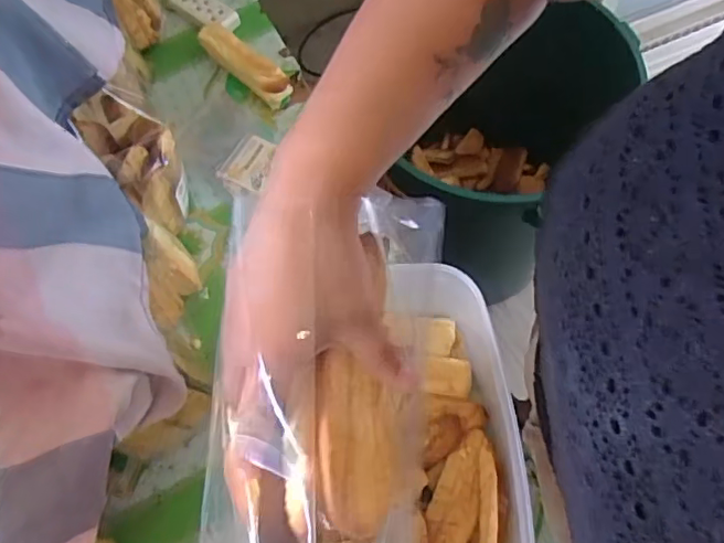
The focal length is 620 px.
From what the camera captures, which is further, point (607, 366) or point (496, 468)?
point (496, 468)

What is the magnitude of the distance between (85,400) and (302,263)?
0.901 ft

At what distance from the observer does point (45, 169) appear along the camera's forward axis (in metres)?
0.524

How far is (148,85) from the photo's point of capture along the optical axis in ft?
2.816

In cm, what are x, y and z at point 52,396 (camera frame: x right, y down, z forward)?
(-22.7, 9.2, 46.7)

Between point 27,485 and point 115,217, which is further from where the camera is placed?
point 115,217

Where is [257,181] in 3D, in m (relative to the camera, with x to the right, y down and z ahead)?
(-0.132, -0.114, 0.790)

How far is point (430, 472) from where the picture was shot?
625mm

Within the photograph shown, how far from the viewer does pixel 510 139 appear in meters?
1.338

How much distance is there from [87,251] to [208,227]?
26.6 centimetres

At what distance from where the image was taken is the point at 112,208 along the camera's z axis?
0.556 m

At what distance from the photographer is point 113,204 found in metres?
0.558

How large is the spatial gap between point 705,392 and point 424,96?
179 millimetres

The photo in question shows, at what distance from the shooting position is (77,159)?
54.5cm

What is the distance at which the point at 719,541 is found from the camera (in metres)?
0.185

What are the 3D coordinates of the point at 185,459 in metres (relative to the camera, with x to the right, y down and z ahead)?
(-0.190, 0.203, 0.682)

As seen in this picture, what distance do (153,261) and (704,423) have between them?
55.4cm

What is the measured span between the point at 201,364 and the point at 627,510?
1.869 feet

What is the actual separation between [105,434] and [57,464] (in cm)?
3.9

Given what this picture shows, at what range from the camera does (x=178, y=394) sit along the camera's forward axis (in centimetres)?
53.8

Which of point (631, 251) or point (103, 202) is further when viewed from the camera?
point (103, 202)

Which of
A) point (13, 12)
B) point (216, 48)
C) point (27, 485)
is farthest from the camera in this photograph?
point (216, 48)

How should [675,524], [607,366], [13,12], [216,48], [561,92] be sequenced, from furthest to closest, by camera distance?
1. [561,92]
2. [216,48]
3. [13,12]
4. [607,366]
5. [675,524]
